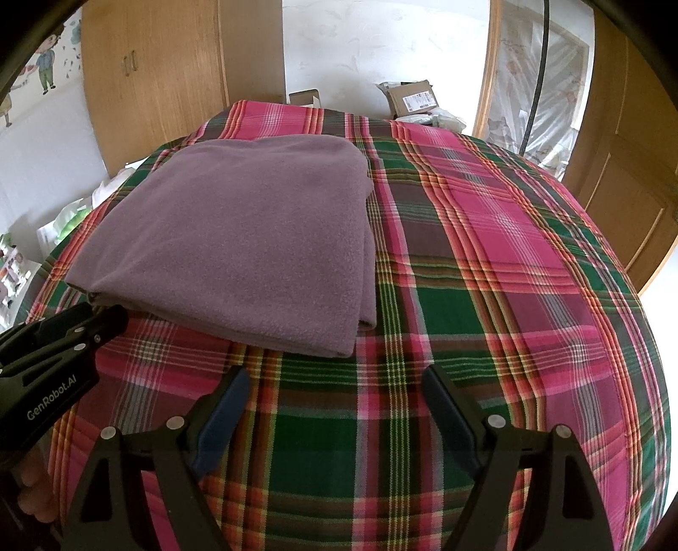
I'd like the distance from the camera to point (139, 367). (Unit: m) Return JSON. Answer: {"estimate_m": 0.117}
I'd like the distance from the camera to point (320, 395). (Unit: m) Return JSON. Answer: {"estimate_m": 0.114}
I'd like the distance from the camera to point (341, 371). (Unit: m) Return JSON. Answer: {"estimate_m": 0.122}
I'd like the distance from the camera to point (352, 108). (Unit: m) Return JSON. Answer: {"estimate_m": 1.024}
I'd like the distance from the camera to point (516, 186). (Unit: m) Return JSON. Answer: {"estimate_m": 0.268}
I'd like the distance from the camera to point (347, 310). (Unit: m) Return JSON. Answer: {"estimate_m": 0.116}
